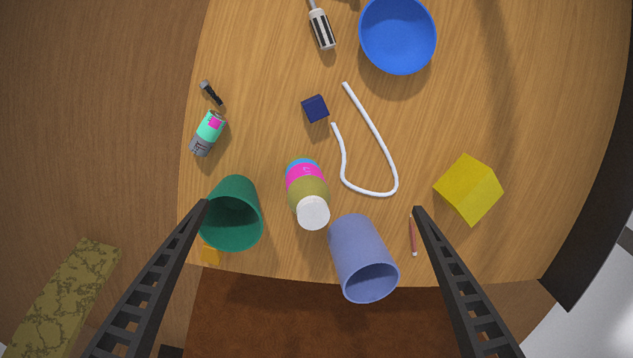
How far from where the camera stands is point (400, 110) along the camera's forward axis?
32.9 centimetres

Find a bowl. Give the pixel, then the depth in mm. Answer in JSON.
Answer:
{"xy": [397, 35], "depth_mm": 285}

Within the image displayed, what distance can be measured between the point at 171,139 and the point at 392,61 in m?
1.08

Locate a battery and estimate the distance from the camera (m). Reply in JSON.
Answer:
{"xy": [207, 133], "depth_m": 0.280}

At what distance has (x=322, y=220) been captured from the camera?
9.71 inches

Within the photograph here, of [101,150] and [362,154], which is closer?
[362,154]

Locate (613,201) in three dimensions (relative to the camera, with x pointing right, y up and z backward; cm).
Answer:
(79.3, -5.9, -40.7)

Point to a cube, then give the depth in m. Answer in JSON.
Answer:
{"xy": [315, 108], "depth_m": 0.290}

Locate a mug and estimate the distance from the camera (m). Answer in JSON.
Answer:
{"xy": [357, 253], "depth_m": 0.305}

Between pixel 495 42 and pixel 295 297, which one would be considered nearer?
pixel 495 42

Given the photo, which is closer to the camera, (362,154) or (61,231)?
(362,154)

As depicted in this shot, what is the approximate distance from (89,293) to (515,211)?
1.66m

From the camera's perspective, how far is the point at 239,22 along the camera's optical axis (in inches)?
10.21

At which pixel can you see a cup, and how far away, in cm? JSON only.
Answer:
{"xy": [232, 215], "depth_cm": 33.5}

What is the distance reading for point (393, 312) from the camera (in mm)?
817

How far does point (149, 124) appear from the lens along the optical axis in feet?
3.42

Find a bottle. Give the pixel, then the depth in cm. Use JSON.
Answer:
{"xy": [307, 192], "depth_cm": 25.4}

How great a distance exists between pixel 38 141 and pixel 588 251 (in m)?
2.38

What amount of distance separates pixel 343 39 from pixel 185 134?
0.718 feet

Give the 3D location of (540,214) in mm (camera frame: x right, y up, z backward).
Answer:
(513, -81, -469)

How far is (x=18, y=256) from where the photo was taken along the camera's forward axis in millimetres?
1164

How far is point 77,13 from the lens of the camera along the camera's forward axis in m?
0.74

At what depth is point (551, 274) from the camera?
0.57 meters
